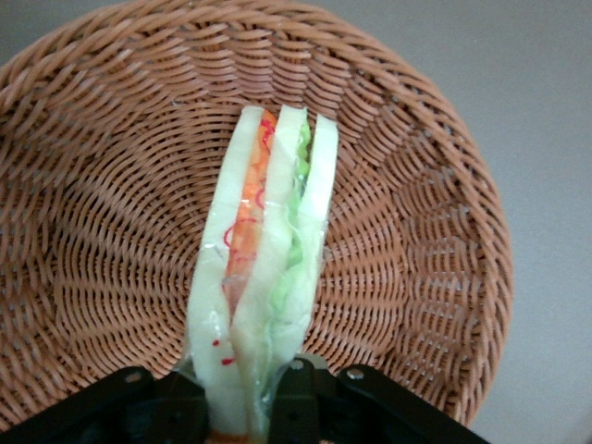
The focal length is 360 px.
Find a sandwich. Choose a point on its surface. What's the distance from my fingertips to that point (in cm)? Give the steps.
Where the fingertips would meet: pixel (272, 341), depth ≈ 16.3 cm
Sandwich: pixel (269, 268), depth ≈ 12.9 cm
Ahead = object depth - fingertip depth = 12.9 - 16.3 = -3.4 cm
Right of the fingertips ≈ 0.2 cm
Down from the fingertips ≈ -3.7 cm
Distance = √(ahead² + right² + down²) = √((-3.4)² + 0.2² + (-3.7)²) = 5.0 cm
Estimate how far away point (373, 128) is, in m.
0.190
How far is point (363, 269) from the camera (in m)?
0.220
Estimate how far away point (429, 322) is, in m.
0.212
